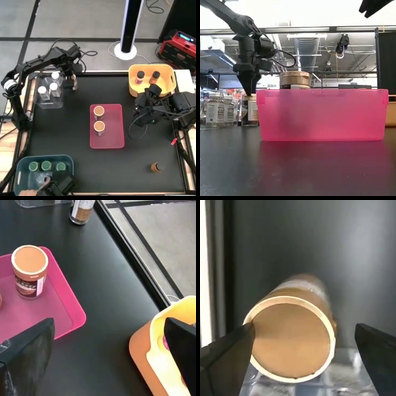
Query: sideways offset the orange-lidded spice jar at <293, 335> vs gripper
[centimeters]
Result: Left by 0.8 cm
